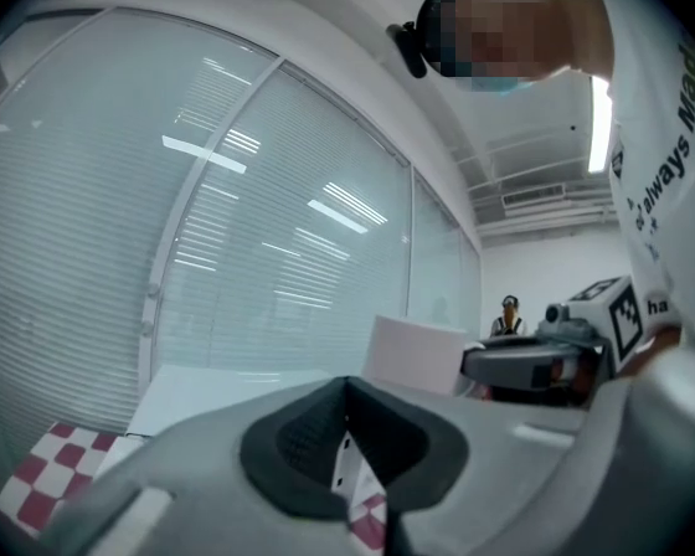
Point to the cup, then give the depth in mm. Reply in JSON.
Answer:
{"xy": [416, 354], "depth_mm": 116}

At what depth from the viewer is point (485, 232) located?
2.888 metres

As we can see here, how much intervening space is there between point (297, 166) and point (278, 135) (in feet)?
0.541

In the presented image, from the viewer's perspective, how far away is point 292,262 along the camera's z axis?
0.674m

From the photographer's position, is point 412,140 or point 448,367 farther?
point 412,140

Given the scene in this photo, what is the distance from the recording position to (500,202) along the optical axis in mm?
2798

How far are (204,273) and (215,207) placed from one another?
0.704 ft

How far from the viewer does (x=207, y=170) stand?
18.78 inches

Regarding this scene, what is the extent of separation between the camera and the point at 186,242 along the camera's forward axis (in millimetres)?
436

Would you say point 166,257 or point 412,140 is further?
point 412,140

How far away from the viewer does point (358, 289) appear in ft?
2.919

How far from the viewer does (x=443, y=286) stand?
5.308 feet

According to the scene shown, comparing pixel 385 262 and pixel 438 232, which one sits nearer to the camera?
pixel 385 262

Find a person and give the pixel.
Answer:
(509, 319)

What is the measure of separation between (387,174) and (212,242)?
3.724 ft

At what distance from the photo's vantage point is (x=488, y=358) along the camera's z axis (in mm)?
120

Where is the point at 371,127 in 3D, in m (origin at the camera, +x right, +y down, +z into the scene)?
(0.182, -1.053, 1.119)

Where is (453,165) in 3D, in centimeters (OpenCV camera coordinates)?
(161.0, -169.6, 243.0)

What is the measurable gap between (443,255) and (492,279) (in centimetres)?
195.5
